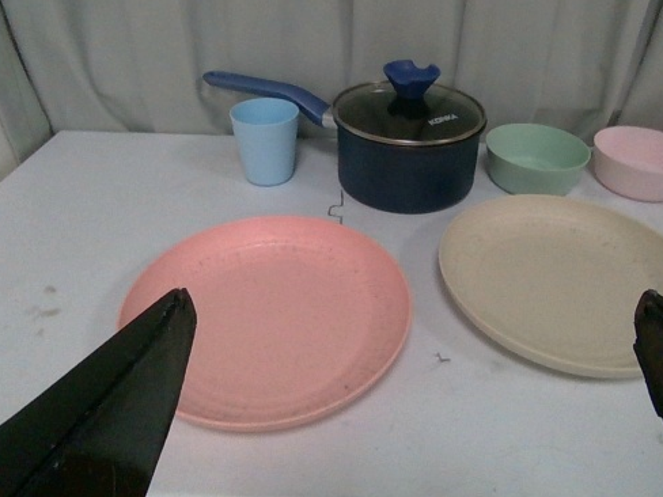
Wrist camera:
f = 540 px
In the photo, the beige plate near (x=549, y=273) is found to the right of the gripper.
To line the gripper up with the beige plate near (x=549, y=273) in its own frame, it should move 16.9 cm right and 25.1 cm down.
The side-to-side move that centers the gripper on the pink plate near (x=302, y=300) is 5.3 cm left.
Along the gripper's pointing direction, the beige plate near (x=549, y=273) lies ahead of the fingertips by 30.7 cm.
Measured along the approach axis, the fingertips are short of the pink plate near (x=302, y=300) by 27.3 cm.
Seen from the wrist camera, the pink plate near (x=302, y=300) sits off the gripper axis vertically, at 25.2 cm down.
